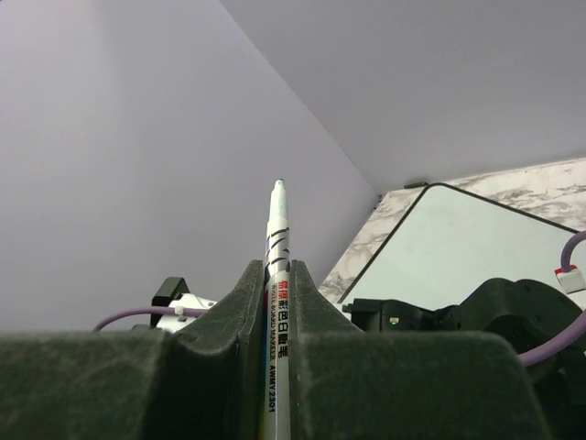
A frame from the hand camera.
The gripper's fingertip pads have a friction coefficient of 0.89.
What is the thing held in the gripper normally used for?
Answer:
It is normally used for writing or drawing on a whiteboard.
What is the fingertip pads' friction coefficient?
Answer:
The fingertip pads' friction coefficient is 0.89.
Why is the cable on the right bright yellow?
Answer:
The cable on the right is purple, not bright yellow.
The marker located at column 278, row 220 from the point at column 537, row 171, distance?
Answer:
Close to 751 mm.
How far away from the viewer does the point at column 448, row 204 sit?
Answer:
I'd estimate 570 mm.
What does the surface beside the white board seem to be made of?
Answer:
It seems to be made of white marble, or something with a marble pattern.
